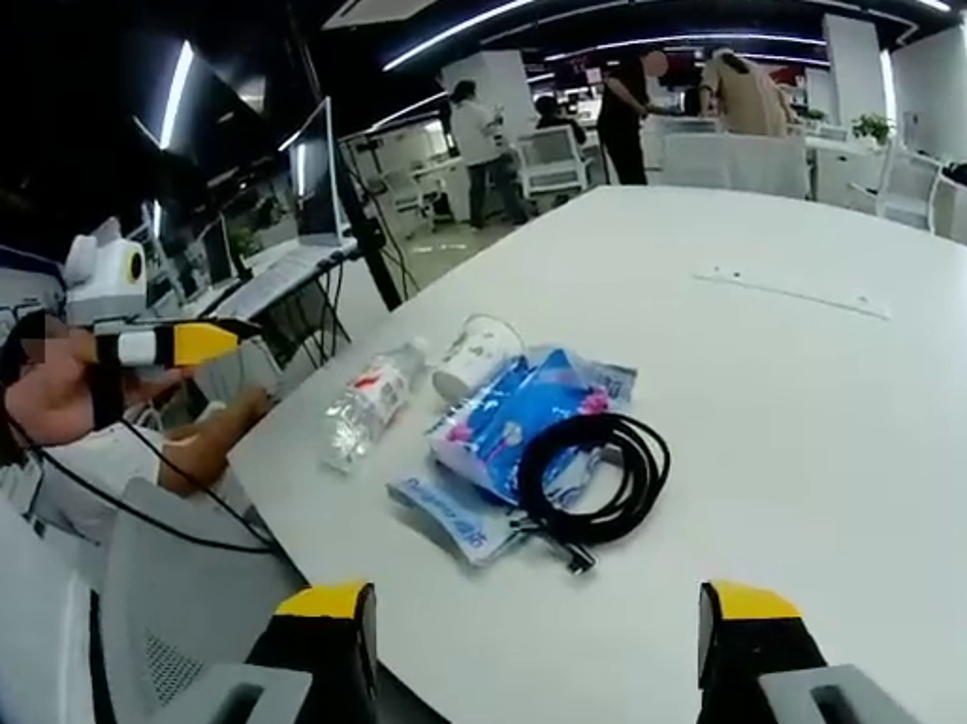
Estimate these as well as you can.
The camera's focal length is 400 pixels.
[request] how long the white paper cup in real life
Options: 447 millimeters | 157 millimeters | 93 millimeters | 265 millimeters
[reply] 93 millimeters
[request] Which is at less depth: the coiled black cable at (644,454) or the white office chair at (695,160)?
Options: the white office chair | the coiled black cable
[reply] the coiled black cable
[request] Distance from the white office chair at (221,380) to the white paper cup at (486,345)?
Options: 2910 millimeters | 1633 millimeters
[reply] 1633 millimeters
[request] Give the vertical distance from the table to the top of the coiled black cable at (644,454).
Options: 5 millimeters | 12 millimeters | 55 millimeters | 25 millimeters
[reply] 25 millimeters
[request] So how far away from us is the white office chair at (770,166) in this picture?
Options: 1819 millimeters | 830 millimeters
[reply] 830 millimeters
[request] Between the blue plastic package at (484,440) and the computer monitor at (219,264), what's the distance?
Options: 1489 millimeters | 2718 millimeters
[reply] 1489 millimeters
